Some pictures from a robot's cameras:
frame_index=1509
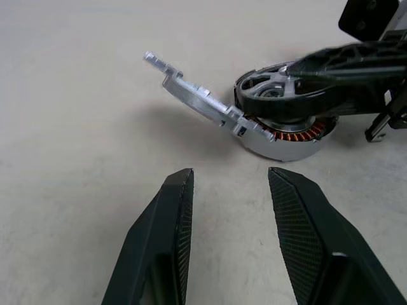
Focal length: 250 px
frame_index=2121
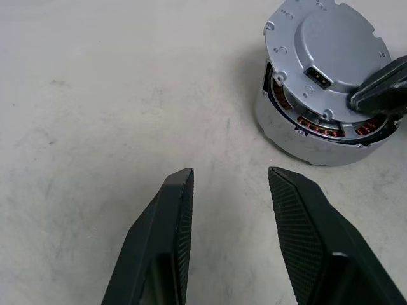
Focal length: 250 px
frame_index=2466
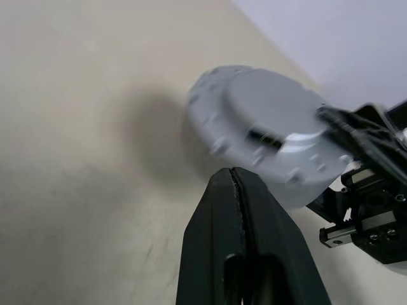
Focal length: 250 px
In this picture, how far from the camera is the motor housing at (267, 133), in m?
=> 0.105m.
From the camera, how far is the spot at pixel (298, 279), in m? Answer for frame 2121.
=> 0.073m.
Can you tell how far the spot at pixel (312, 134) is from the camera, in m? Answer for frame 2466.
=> 0.113m.
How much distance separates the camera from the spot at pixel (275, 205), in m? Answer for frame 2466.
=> 0.071m.
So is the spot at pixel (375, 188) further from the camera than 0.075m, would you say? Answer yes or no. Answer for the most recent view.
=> Yes.
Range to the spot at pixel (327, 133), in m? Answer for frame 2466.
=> 0.122m.
